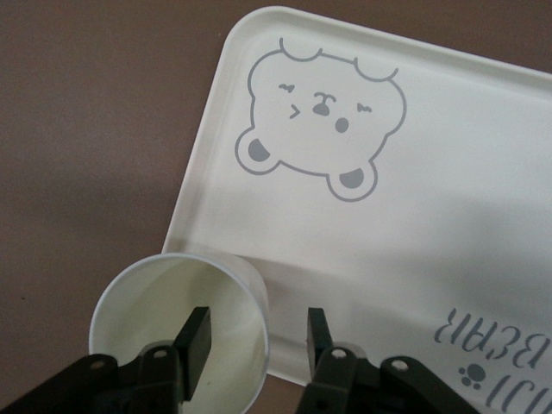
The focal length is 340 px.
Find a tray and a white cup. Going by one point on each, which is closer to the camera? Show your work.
Tray: at (371, 164), depth ≈ 21.2 cm
White cup: at (144, 306), depth ≈ 16.7 cm
Comparison: 16.7 < 21.2
Closer to the camera: white cup
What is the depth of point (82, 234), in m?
0.231
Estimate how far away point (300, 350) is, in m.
0.215
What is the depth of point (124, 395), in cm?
10.4
